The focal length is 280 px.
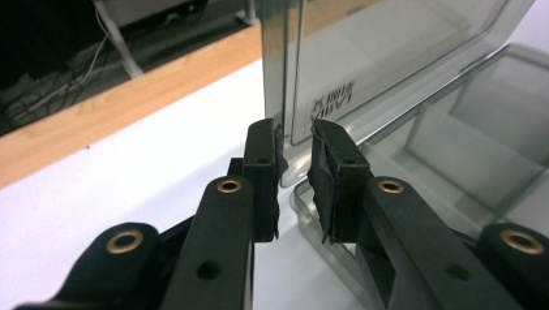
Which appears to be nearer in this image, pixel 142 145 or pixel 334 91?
pixel 334 91

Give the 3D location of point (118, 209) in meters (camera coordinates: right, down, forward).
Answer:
(-0.103, 0.036, 0.186)

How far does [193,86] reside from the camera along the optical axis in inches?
11.75

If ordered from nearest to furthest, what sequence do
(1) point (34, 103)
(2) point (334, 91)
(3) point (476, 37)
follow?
(2) point (334, 91), (3) point (476, 37), (1) point (34, 103)

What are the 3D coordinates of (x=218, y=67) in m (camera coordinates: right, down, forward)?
(-0.063, -0.099, 0.318)

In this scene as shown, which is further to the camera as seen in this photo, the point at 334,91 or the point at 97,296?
the point at 334,91

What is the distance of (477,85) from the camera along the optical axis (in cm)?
18.1

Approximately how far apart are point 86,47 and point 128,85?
1.741 m

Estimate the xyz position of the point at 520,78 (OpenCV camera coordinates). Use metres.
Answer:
(0.162, -0.050, 0.185)

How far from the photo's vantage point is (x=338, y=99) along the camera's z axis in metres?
0.133

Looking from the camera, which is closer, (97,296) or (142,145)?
(97,296)

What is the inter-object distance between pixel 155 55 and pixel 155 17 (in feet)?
1.185

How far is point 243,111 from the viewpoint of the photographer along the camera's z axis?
23.7cm

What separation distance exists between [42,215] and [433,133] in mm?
256

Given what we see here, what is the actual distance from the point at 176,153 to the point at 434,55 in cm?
18.6

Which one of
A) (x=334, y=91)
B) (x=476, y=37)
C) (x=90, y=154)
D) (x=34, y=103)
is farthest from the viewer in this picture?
(x=34, y=103)

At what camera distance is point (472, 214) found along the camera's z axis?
164 millimetres

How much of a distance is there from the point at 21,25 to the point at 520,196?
1976 millimetres

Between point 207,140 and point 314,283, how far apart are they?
129 millimetres

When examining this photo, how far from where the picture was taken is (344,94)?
0.443 ft

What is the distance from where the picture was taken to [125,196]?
19.2cm

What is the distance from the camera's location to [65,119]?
0.281 m

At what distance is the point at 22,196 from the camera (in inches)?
7.83
